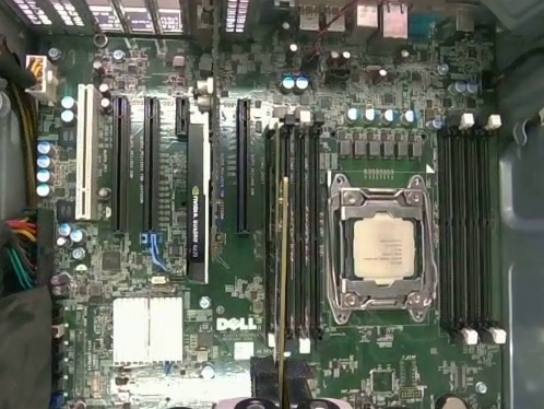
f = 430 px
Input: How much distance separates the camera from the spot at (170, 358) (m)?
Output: 0.276 m.
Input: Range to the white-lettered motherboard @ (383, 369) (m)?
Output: 0.303 m.
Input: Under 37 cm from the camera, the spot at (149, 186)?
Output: Yes.
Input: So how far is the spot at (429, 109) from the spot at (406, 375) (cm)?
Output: 18.9 cm.
